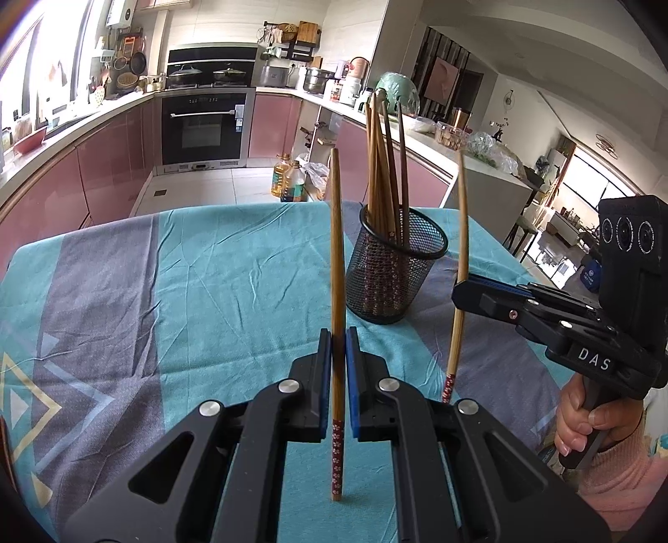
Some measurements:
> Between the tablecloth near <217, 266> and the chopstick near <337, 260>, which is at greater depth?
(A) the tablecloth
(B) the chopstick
A
